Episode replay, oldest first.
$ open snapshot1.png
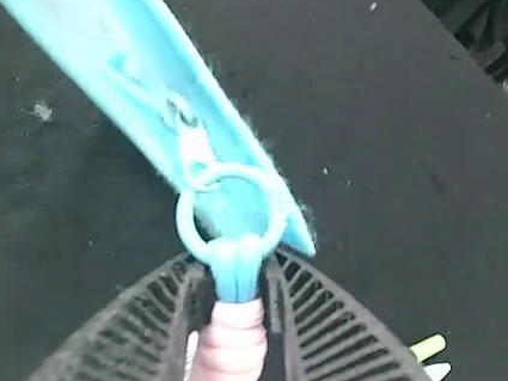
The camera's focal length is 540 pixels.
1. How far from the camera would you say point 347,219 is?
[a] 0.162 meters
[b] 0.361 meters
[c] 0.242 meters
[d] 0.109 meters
b
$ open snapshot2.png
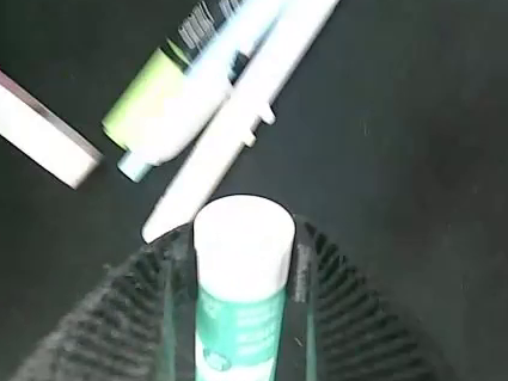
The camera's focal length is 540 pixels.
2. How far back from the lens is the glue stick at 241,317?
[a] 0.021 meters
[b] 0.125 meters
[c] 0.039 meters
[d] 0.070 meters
b
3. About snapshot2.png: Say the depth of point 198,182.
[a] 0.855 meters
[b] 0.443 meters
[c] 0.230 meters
c
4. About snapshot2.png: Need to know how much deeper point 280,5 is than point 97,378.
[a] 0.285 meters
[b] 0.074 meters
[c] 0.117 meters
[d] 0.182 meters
c
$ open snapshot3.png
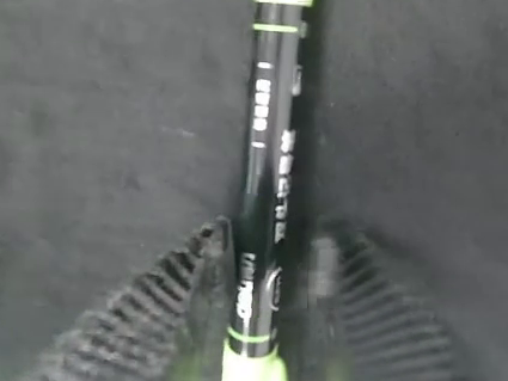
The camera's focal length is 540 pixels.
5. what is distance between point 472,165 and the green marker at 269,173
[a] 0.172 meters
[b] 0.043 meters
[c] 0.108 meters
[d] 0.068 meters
b
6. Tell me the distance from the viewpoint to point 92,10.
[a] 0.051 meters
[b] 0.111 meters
b
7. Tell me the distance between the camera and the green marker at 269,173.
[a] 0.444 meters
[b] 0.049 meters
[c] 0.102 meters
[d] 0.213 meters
c
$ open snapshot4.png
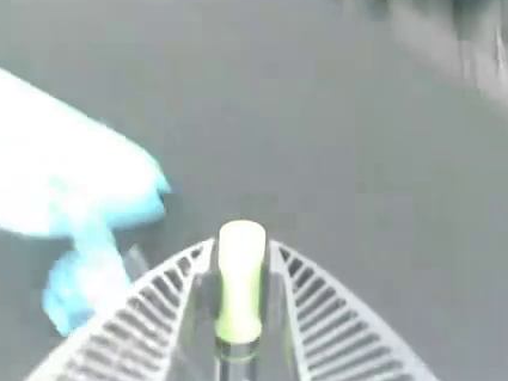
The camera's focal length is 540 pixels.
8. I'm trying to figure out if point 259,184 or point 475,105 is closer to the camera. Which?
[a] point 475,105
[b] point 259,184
b
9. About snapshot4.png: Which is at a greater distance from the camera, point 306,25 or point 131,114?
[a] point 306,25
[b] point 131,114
a
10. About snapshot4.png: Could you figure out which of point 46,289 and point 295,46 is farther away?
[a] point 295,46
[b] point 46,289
a
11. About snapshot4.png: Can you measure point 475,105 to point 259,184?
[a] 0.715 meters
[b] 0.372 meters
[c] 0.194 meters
c
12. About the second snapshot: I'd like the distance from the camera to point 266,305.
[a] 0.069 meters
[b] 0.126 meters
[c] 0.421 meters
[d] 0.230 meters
b
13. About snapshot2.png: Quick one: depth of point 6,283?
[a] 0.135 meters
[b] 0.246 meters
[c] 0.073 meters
b
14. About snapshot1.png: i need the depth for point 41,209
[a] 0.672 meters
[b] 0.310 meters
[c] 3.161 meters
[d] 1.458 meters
b
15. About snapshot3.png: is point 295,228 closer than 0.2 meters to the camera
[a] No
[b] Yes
b
